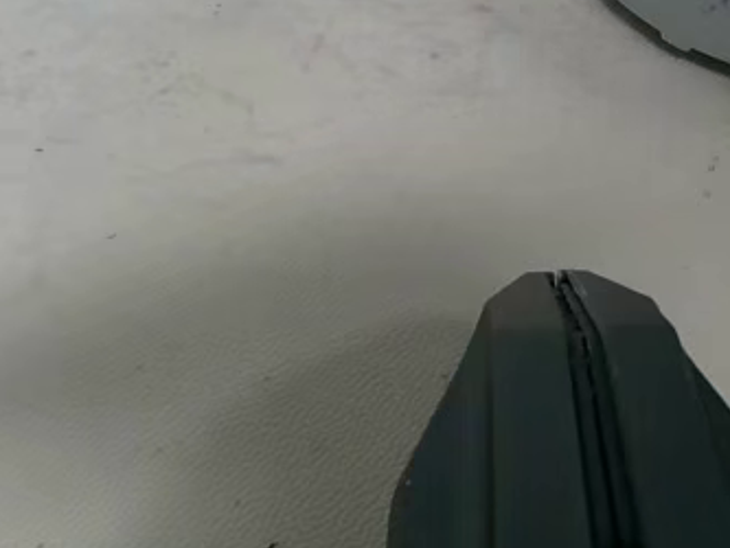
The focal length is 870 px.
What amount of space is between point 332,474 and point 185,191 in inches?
1.92

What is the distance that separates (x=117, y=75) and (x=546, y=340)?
0.10 meters

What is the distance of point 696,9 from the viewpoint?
13.3 centimetres

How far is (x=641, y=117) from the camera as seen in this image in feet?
0.44

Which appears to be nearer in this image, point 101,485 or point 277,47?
point 101,485

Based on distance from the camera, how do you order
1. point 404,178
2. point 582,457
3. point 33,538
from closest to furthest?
1. point 582,457
2. point 33,538
3. point 404,178

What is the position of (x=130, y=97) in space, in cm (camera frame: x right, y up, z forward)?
(-3.6, 2.8, 14.0)

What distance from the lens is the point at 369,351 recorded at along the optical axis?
110 mm

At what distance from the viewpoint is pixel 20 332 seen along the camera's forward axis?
11.5cm

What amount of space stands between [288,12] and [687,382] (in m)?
0.11

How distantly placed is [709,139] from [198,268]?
0.258ft

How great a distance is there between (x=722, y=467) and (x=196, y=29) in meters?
0.12

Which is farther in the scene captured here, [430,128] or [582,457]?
[430,128]

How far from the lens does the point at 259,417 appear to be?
10.6 cm

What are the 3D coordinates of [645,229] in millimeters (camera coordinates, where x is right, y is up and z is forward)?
(40, 6, 120)

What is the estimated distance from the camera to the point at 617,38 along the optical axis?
0.476 ft

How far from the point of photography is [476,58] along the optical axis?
5.63 inches

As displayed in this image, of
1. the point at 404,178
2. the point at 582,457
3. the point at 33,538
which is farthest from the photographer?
the point at 404,178

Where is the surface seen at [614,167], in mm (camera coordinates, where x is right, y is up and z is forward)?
(38, 16, 127)

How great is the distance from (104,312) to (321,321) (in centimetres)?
2.7

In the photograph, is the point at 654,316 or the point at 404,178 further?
the point at 404,178

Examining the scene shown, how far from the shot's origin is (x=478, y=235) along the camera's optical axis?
12.0 centimetres

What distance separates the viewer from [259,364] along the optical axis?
0.11 m
